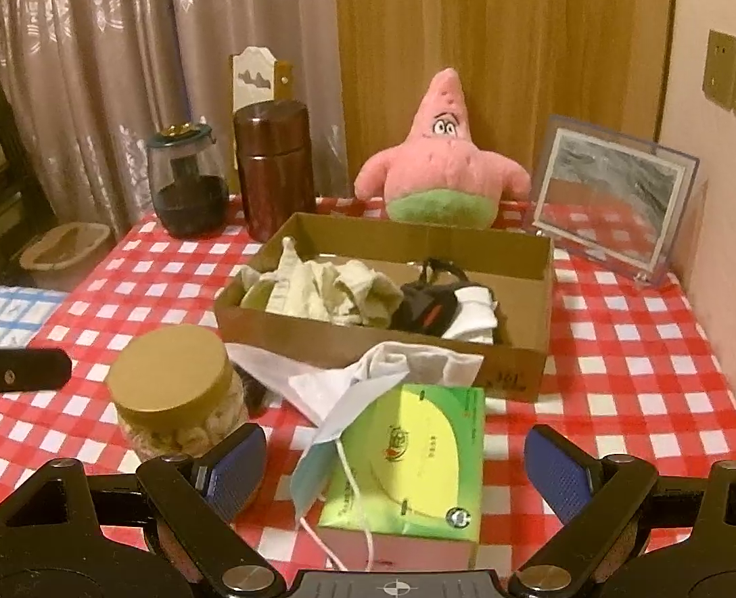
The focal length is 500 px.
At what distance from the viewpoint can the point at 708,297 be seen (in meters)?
0.519

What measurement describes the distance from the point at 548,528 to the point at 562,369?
18.7 cm

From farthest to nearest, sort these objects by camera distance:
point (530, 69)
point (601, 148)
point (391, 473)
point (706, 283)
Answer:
point (530, 69) > point (601, 148) > point (706, 283) > point (391, 473)

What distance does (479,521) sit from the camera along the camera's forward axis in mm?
278

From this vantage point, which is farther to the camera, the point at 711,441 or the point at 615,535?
the point at 711,441

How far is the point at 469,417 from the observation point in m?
0.345

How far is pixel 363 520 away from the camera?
283 millimetres

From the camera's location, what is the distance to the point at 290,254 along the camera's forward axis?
22.89 inches

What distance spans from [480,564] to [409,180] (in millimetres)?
481

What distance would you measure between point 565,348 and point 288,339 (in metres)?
0.291

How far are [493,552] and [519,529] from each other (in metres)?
0.030

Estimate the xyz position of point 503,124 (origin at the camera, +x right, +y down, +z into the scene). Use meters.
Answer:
(0.207, -0.272, 0.733)

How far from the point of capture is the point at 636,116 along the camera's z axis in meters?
0.675

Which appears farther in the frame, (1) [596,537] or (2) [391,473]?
(2) [391,473]

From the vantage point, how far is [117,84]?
1652 mm

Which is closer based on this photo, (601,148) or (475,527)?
(475,527)

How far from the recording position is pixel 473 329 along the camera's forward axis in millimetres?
458

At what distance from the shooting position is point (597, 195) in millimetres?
614

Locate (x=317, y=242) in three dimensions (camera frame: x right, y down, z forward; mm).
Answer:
(-69, -77, 690)

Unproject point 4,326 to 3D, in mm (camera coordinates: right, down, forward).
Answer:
(-964, 65, 1087)

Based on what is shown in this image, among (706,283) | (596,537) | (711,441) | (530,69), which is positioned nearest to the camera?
(596,537)

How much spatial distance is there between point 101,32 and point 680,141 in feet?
6.247

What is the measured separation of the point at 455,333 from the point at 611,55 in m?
0.513
